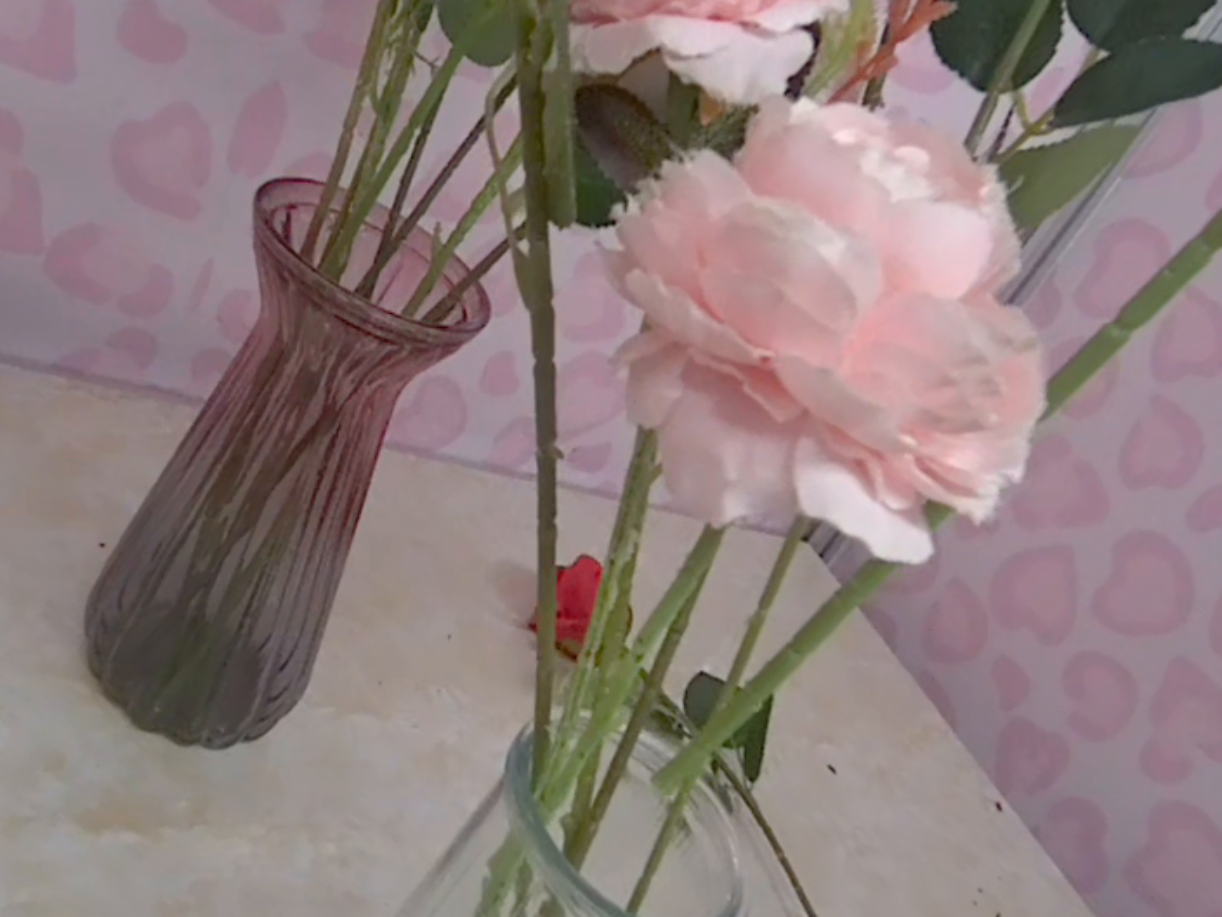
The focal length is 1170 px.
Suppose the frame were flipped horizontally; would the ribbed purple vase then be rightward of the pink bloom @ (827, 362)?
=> yes
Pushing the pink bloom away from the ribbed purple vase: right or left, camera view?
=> right
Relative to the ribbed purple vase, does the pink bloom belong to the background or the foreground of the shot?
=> the foreground
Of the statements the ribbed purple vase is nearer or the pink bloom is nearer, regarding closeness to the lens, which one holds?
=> the pink bloom is nearer
